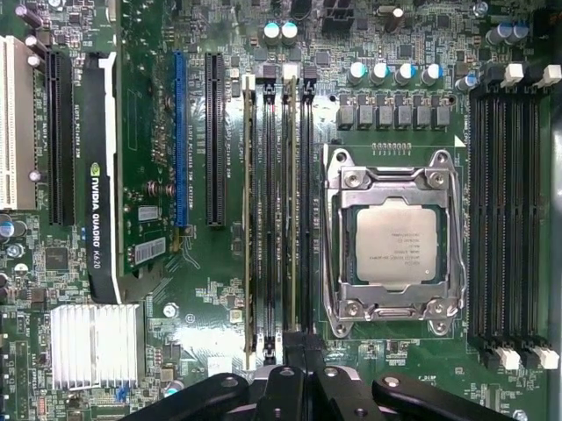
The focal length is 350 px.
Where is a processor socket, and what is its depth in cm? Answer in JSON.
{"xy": [394, 241], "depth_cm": 18.4}
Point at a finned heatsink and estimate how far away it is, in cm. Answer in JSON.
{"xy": [92, 345], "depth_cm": 17.8}
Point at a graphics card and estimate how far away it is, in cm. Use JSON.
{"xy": [101, 194], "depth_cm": 11.8}
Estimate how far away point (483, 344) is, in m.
0.185
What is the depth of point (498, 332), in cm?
18.9
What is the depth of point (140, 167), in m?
0.132
